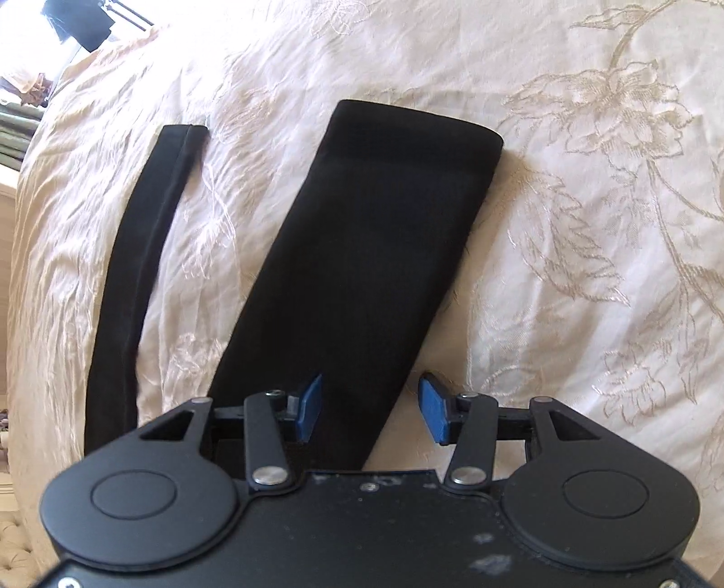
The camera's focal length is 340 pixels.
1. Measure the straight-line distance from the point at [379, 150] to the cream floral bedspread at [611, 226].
I get 11.0 centimetres.
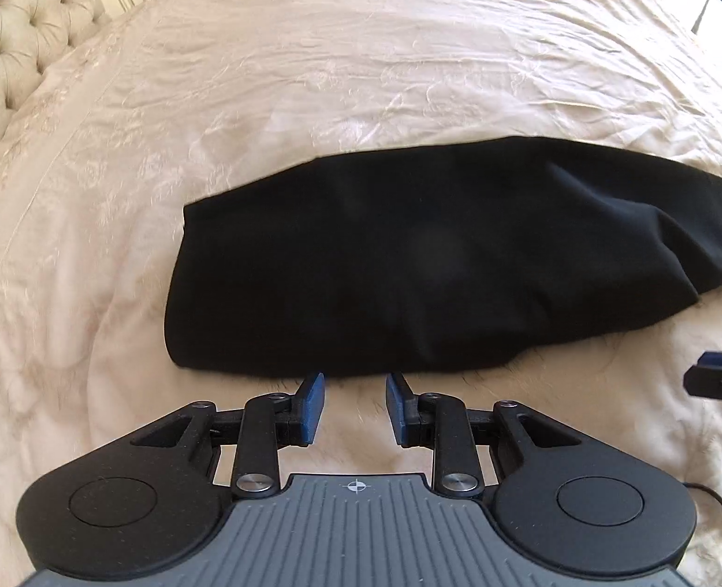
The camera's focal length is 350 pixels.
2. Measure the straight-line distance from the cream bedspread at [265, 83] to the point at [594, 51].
I get 48.9 centimetres.
